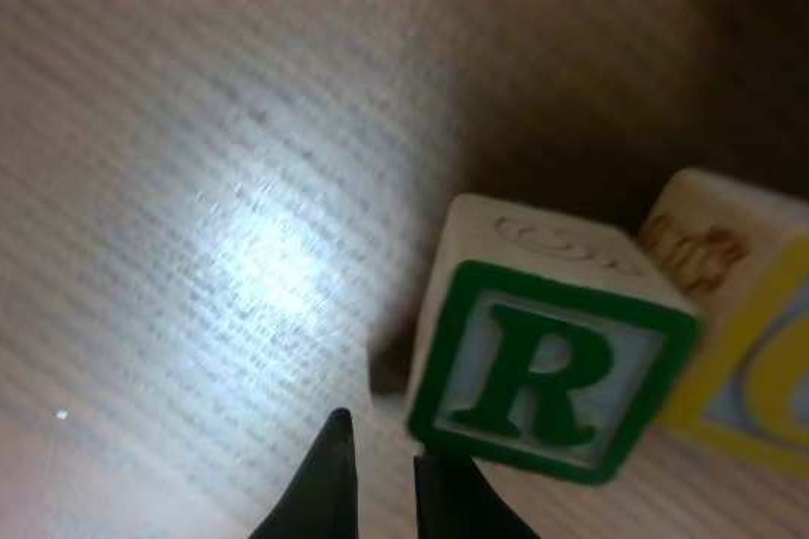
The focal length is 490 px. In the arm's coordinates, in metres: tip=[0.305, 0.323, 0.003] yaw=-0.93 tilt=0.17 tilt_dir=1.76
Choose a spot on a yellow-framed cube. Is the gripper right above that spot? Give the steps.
Yellow-framed cube: at (779, 373)
Going straight down, the gripper lands at: (377, 408)
Offset right in the picture ≈ 0.052 m
Offset up in the picture ≈ 0.035 m
Picture right, in the arm's axes = (cos(yaw), sin(yaw)) = (cos(-0.93), sin(-0.93)) = (0.598, -0.802)
Picture up, in the arm's axes = (-sin(yaw), cos(yaw)) = (0.802, 0.598)
Move = offset right × picture right + offset up × picture up = 0.052 × (0.598, -0.802) + 0.035 × (0.802, 0.598) = (0.059, -0.021) m
Target = tip + move = (0.305, 0.323) + (0.059, -0.021) = (0.364, 0.302) m
Length of the move = √(0.059² + (-0.021)²) = 0.063 m
Lined up (within 0.02 m)? 0.063 ≥ 0.02, so no
